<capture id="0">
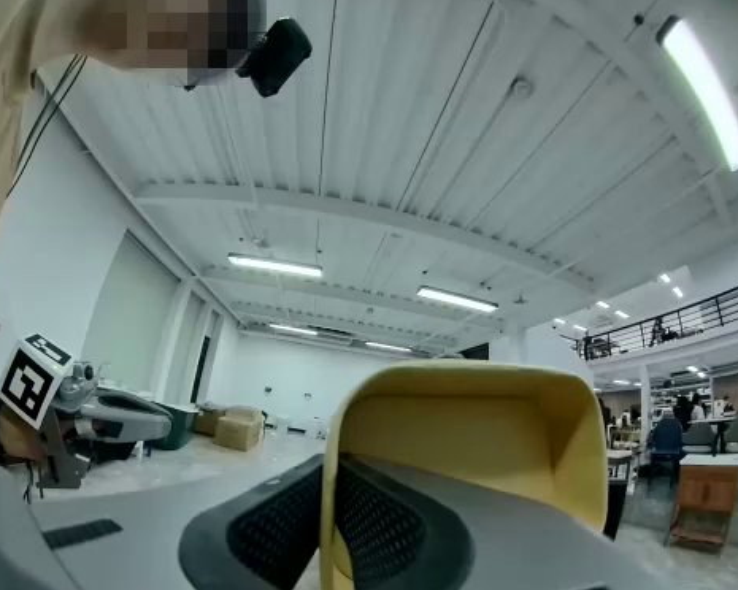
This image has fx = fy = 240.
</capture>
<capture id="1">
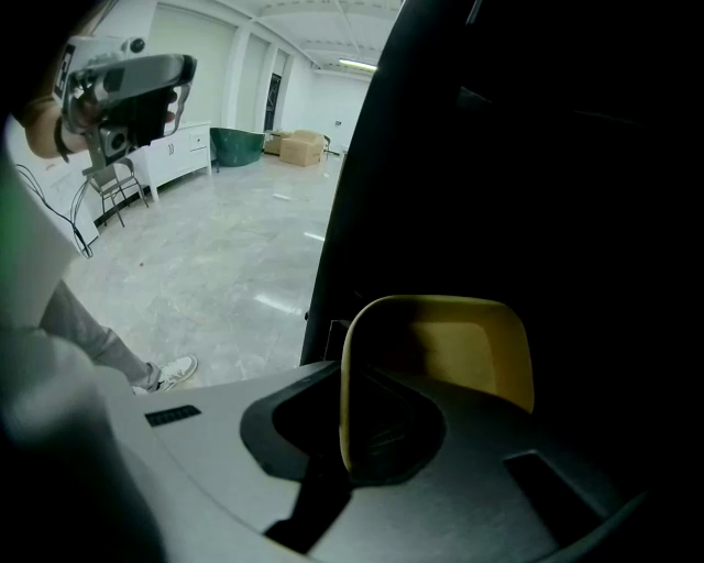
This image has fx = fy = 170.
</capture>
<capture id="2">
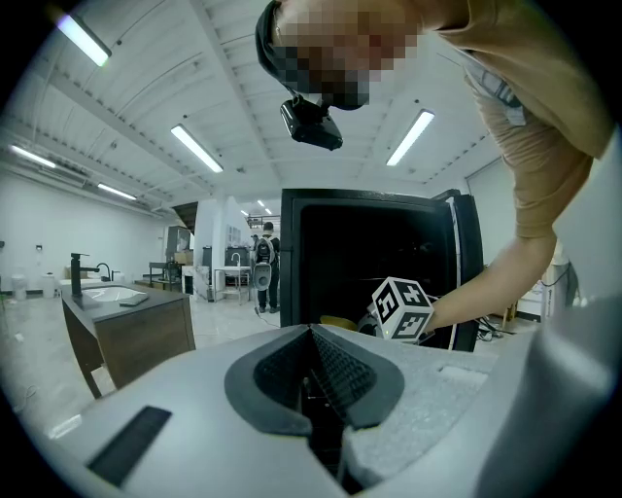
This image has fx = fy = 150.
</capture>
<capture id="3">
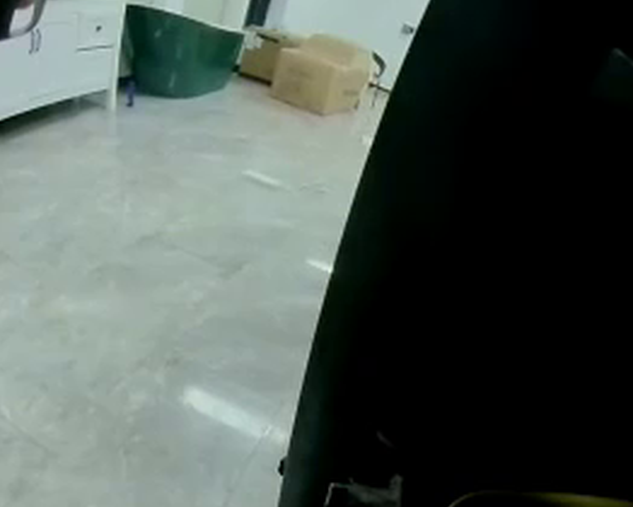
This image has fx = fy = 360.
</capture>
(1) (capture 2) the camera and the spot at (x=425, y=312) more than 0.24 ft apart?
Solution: Yes
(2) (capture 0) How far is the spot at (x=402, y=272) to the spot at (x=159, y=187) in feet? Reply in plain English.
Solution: I'd say 10.3 ft.
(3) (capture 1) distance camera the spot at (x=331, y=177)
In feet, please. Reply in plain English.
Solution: Approximately 10.0 ft.
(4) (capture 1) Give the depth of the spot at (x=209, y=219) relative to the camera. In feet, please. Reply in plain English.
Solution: 4.0 ft, roughly.
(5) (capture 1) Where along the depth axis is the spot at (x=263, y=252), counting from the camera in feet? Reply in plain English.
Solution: It's 3.8 ft away.
